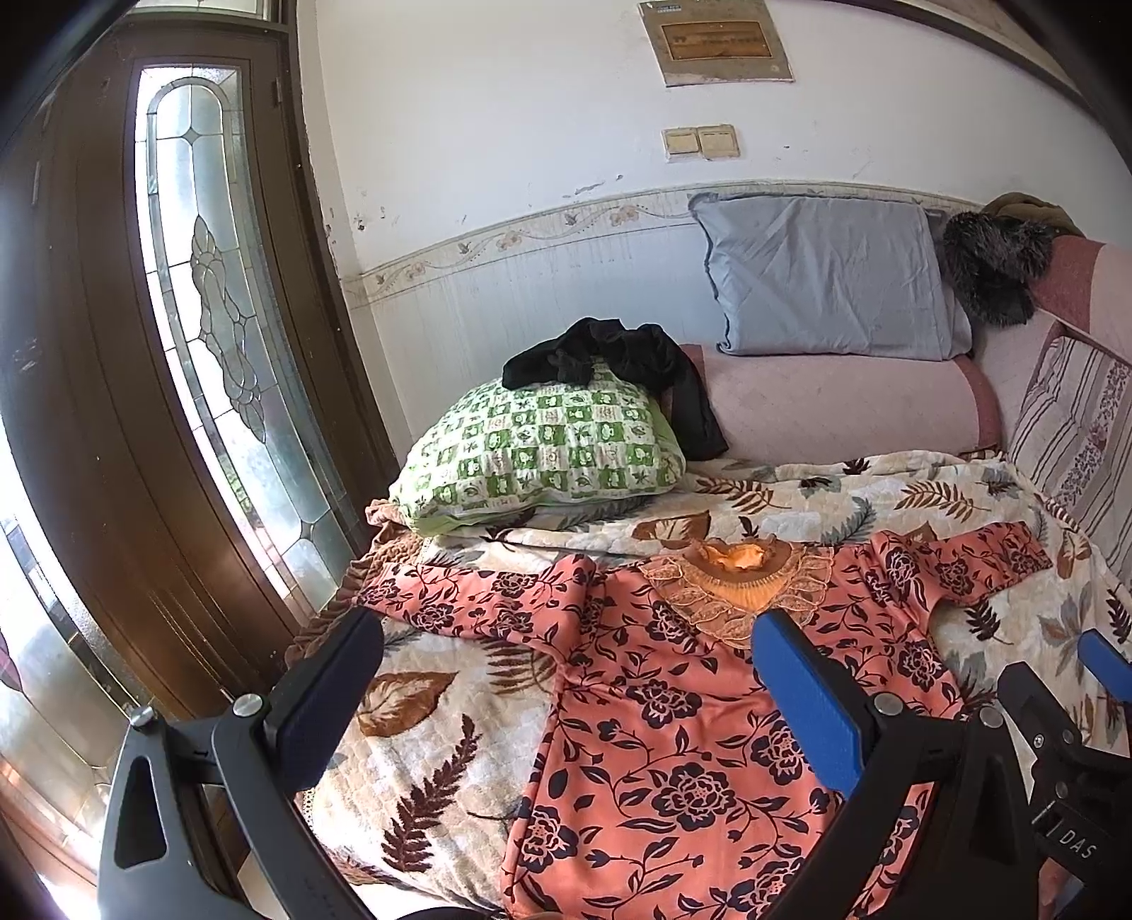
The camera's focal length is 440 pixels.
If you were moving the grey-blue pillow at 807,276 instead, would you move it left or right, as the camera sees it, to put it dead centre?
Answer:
left
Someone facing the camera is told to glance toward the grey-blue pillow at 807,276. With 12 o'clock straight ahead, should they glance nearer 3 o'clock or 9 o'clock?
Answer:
9 o'clock
